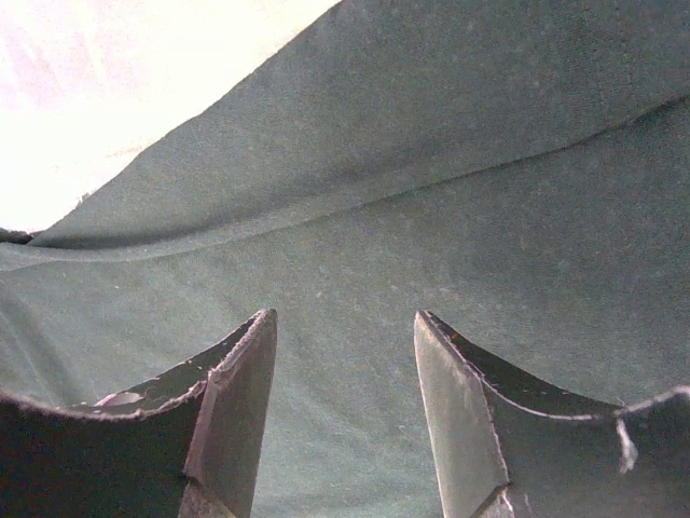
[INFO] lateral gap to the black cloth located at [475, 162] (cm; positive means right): 4
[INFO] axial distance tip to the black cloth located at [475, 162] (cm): 3
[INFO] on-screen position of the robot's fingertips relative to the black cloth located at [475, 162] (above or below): below
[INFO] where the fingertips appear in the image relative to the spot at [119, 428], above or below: above
